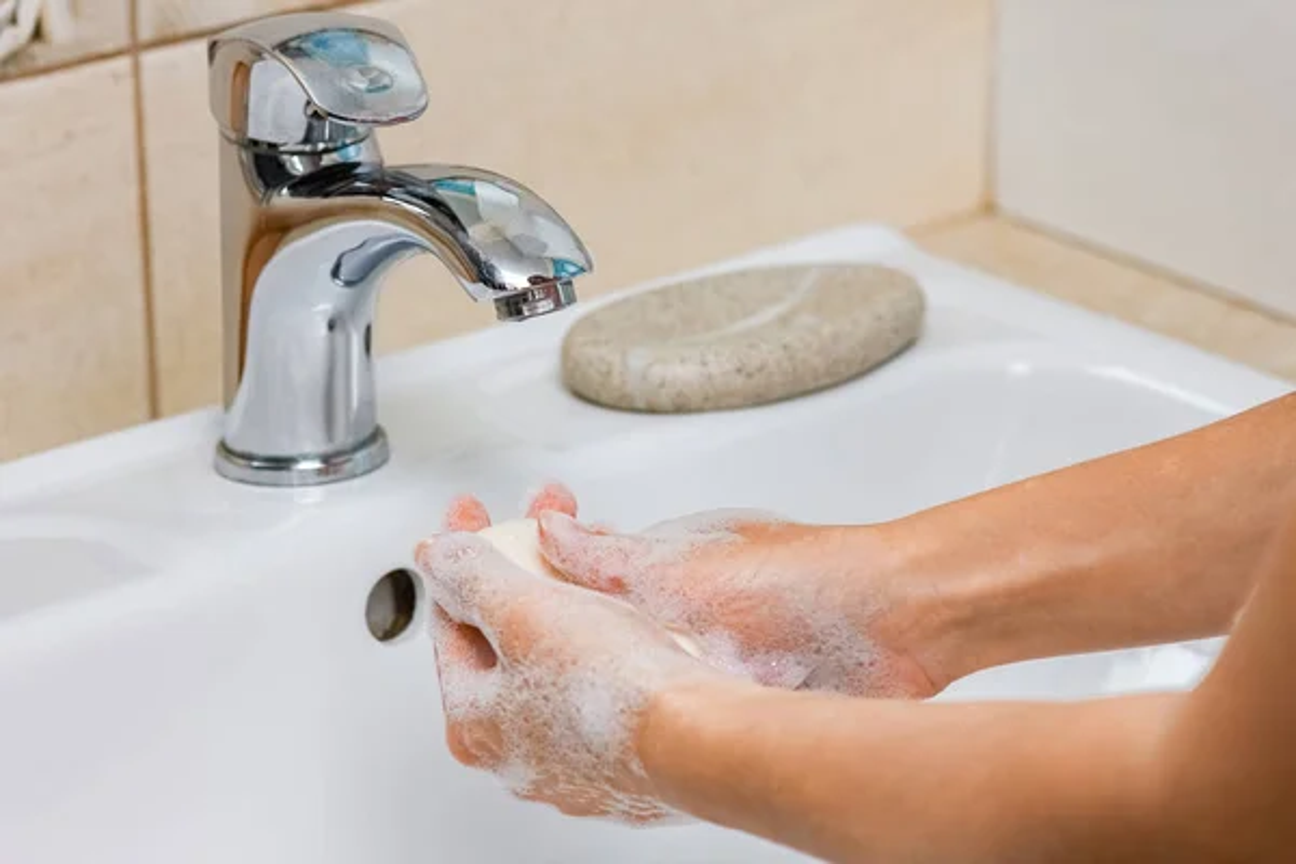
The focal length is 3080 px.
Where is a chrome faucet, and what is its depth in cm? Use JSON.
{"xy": [342, 238], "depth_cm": 96.8}
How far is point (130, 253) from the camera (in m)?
1.029
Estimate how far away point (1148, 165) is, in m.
1.225
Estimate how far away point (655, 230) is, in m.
1.179
